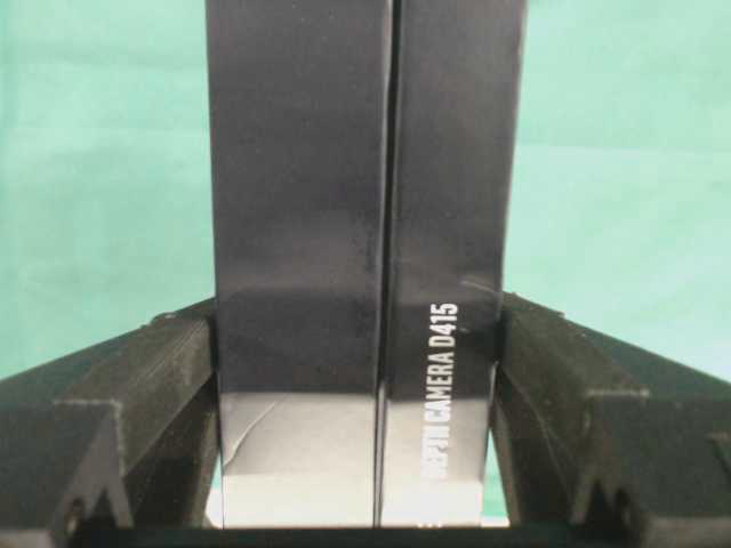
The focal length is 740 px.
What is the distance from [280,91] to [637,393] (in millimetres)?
66

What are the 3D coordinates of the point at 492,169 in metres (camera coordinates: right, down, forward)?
(0.021, -0.018, 0.118)

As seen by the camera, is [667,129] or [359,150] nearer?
[359,150]

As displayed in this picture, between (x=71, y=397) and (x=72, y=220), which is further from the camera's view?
(x=72, y=220)

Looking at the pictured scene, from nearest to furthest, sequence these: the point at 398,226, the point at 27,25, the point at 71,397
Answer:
the point at 71,397 → the point at 398,226 → the point at 27,25

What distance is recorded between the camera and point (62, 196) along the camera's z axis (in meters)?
0.42

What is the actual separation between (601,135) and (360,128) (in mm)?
322

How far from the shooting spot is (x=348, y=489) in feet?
0.48

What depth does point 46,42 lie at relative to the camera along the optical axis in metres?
0.40

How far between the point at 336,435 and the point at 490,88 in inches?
2.74

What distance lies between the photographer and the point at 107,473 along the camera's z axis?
0.09 m

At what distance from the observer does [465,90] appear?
0.369 ft

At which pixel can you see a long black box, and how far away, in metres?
[344,227], 0.121 metres

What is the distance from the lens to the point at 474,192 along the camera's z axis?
0.12m

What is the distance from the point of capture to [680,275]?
423 millimetres

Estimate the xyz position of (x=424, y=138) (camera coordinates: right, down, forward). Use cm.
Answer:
(1.0, -2.2, 11.5)

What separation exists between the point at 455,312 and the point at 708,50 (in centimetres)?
33.3

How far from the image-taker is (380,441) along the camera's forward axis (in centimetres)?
14.3
